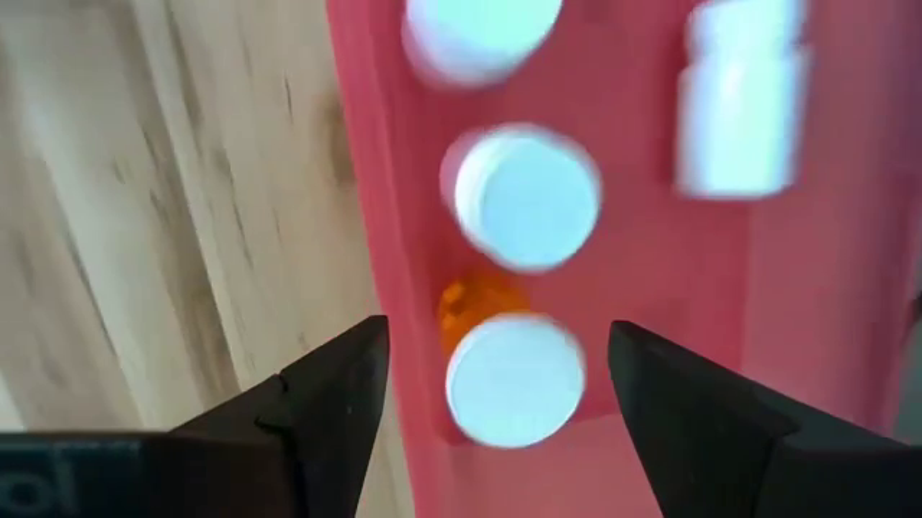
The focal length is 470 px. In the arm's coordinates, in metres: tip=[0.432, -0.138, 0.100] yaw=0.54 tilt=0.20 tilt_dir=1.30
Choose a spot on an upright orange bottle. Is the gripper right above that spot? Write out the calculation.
Upright orange bottle: at (515, 377)
Spot straight below the gripper: (455, 260)
Gap right in the image ≈ 0.011 m
Gap up in the image ≈ -0.025 m
Image right, in the arm's axes = (cos(yaw), sin(yaw)) = (cos(0.54), sin(0.54)) = (0.858, 0.514)
Image up, in the arm's axes = (-sin(yaw), cos(yaw)) = (-0.514, 0.858)
Move = gap right × image right + gap up × image up = 0.011 × (0.858, 0.514) + (-0.025) × (-0.514, 0.858) = (0.022, -0.016) m
New position = tip + move = (0.432, -0.138) + (0.022, -0.016) = (0.454, -0.154) m
Distance to move = √(0.022² + (-0.016)²) = 0.027 m
Lined up (within 0.02 m)? 0.027 ≥ 0.02, so no
